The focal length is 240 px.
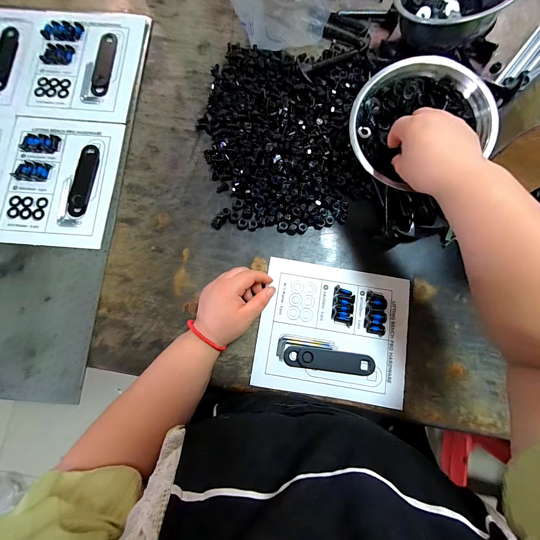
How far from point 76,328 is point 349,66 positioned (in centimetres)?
64.5

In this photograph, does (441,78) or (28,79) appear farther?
(28,79)

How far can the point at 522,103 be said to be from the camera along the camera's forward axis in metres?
0.351

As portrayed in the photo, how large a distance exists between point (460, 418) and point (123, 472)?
1.450ft

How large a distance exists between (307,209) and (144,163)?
0.294 m

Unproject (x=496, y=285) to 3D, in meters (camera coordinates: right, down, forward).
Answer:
(0.215, 0.014, 0.230)

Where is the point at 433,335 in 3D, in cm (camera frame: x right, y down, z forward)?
(25.4, 10.2, 37.4)

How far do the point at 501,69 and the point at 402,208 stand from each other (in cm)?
36.1

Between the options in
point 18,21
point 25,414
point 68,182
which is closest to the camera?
point 68,182

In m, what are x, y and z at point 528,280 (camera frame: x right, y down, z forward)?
(0.223, 0.009, 0.209)

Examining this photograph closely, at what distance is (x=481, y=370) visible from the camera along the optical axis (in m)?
0.370

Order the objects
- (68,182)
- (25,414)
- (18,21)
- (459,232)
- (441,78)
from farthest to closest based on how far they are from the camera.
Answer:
(25,414), (18,21), (68,182), (441,78), (459,232)

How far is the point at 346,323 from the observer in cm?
37.4

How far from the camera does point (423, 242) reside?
0.393 m

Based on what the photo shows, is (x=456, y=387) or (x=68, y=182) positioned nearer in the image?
(x=456, y=387)

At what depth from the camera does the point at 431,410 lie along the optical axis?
13.98 inches

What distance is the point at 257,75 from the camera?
0.413 metres

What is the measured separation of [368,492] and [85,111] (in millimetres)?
639

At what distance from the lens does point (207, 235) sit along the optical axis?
0.398m

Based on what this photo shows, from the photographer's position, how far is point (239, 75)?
0.413 meters

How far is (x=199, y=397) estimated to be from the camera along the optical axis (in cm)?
32.2

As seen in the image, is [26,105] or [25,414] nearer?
[26,105]

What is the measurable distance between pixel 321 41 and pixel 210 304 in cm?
53.3
